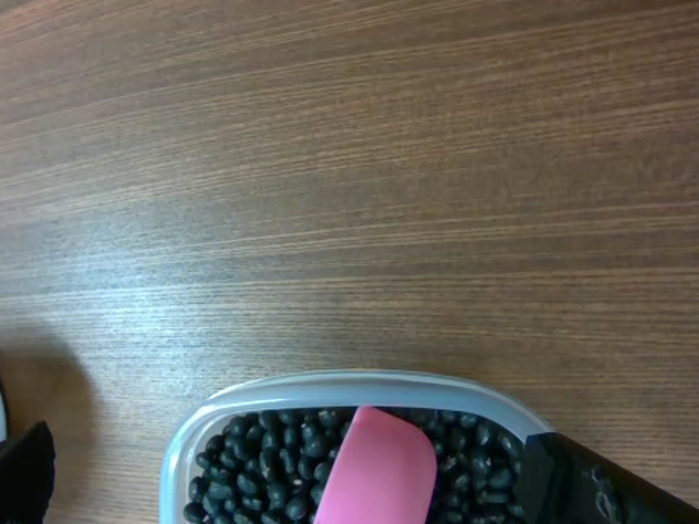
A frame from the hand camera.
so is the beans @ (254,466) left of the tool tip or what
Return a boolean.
True
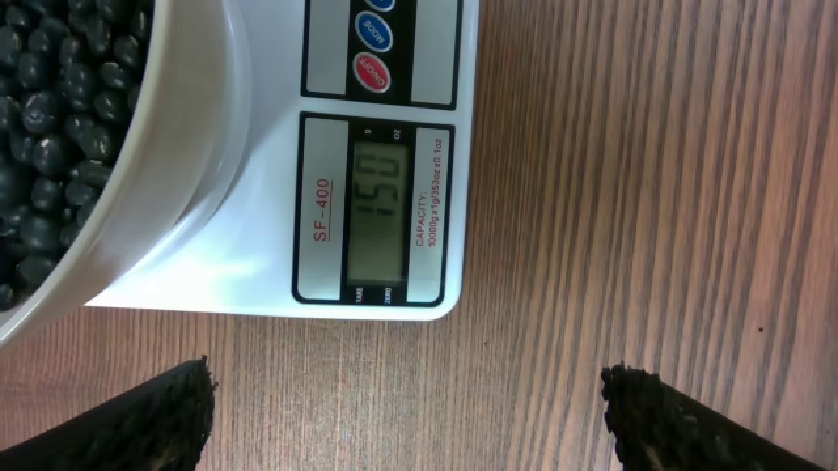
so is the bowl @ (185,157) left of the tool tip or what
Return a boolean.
True
